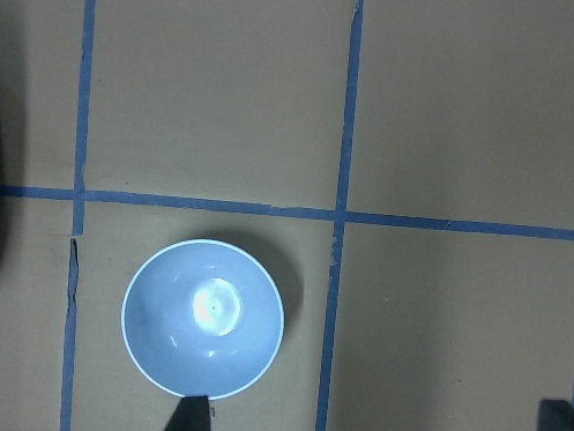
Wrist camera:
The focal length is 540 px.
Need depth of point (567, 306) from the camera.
491 mm
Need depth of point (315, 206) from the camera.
501 mm
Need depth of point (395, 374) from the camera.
502 mm
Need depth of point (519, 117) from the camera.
489 mm
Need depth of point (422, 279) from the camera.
498 mm
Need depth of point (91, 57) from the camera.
506 mm
